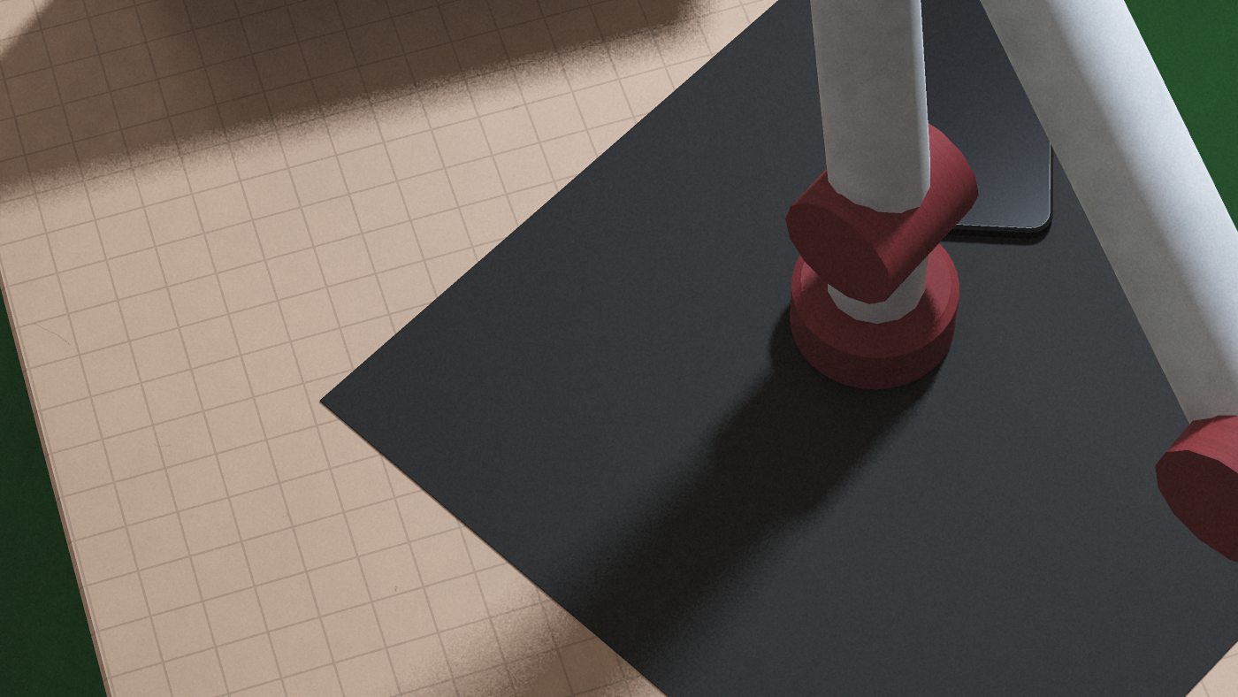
Relative to the spot at (828, 264), the spot at (1131, 3) is further back by 1.24 meters.
In camera coordinates, the spot at (1233, 201) has a depth of 2.58 meters.
Taking depth into account, the spot at (1173, 409) and the spot at (538, 601) are 0.30 meters apart.
The distance from the spot at (974, 524) to the spot at (1233, 201) is 1.17 meters.
Relative to the camera, the spot at (1173, 409) sits at a depth of 1.49 meters.
